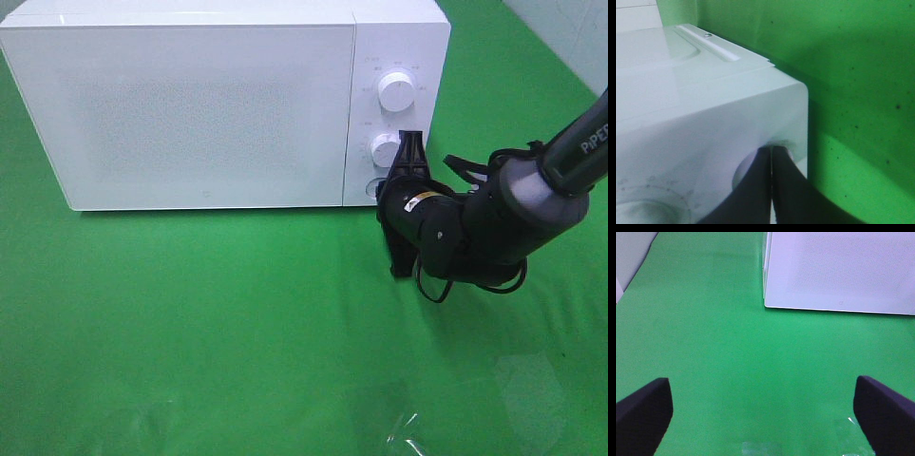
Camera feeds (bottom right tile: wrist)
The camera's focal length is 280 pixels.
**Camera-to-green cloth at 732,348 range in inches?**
12.0 in

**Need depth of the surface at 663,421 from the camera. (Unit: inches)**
4.2 in

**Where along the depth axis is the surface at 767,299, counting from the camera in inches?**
13.6 in

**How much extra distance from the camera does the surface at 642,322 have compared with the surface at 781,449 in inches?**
3.3 in

